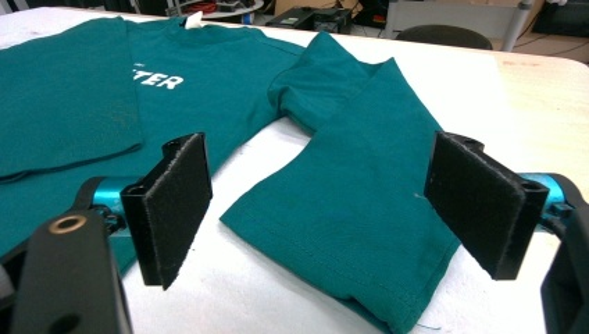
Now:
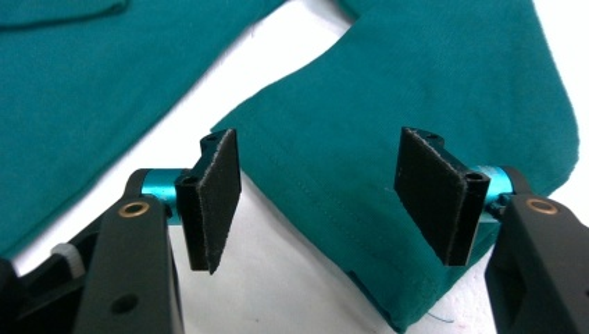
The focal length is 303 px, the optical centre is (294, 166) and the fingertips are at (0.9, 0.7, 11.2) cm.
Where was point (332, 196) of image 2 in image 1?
[323, 250]
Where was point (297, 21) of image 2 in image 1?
[272, 141]
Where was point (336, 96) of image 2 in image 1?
[311, 183]
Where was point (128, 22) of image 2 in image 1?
[144, 155]
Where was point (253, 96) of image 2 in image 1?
[249, 190]
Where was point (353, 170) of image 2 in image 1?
[335, 229]
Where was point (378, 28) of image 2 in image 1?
[331, 136]
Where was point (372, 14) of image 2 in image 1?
[325, 128]
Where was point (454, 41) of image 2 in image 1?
[385, 137]
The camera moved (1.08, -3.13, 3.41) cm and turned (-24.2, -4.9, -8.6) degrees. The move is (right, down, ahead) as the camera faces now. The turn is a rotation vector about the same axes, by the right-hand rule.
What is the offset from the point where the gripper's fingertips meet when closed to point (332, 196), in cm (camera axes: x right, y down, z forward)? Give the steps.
In image 1: (323, 250)
Lens distortion: small
With the camera's turn undone = (323, 250) rotated by (24.2, 4.9, 8.6) degrees = (345, 126)
Parallax in y = 126 − 196 = -70 px
Pixels from centre = 126 − 166 = -40 px
Depth = (focal length × move down − pixels from centre × move ahead) / parallax = (303 × (-3.13) − (-40) × 3.41) / (-70) = (-948.39 − (-136.4)) / (-70) = -811.99 / (-70) = 11.6 cm
Right of the camera = (x − centre x) × depth / focal length = (332 − 294) × 11.6 / 303 = 1.5 cm
Down from the camera = (y − centre y) × depth / focal length = (196 − 166) × 11.6 / 303 = 1.1 cm
Offset = (right, down, depth) − fingertips = (1.5, 1.1, 11.6) − (0.9, 0.7, 11.2) = (0.6, 0.4, 0.4) cm
If I closed now, would that point be between the fingertips? yes
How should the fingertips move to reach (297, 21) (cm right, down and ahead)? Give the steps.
In image 1: (272, 141)
Lens distortion: small
With the camera's turn undone = (272, 141) rotated by (24.2, 4.9, 8.6) degrees = (312, -2)
Parallax in y = -2 − 21 = -23 px
Pixels from centre = -2 − 166 = -168 px
Depth = (focal length × move down − pixels from centre × move ahead) / parallax = (303 × (-3.13) − (-168) × 3.41) / (-23) = (-948.39 − (-572.88)) / (-23) = -375.51 / (-23) = 16.3 cm
Right of the camera = (x − centre x) × depth / focal length = (297 − 294) × 16.3 / 303 = 0.2 cm
Down from the camera = (y − centre y) × depth / focal length = (21 − 166) × 16.3 / 303 = -7.8 cm
Offset = (right, down, depth) − fingertips = (0.2, -7.8, 16.3) − (0.9, 0.7, 11.2) = (-0.7, -8.5, 5.1) cm
If I closed now, would that point be between the fingertips? no
